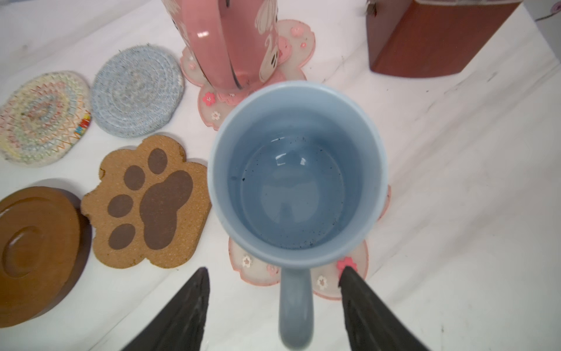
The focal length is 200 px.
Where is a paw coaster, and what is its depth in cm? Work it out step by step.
Pixel: (145, 203)
Edges: (145, 139), (146, 257)
Span in the image = sqrt((146 - 145)^2 + (257 - 139)^2) = 118 px
Physical span ≈ 10.6 cm
Distance from the camera = focal length * physical span / span in the image = 200 * 10.6 / 118 = 18.0 cm
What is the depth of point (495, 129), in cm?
18.6
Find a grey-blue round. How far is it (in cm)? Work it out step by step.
Pixel: (136, 91)
Edges: (91, 99), (184, 83)
Span in the image = sqrt((184 - 91)^2 + (99 - 83)^2) = 94 px
Physical span ≈ 10.5 cm
Distance from the camera = focal length * physical span / span in the image = 200 * 10.5 / 94 = 22.3 cm
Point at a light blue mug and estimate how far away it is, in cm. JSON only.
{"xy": [291, 188], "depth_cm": 18.1}
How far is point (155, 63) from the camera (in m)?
0.222
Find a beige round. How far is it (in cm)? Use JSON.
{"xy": [42, 118], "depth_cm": 21.3}
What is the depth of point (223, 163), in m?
0.109
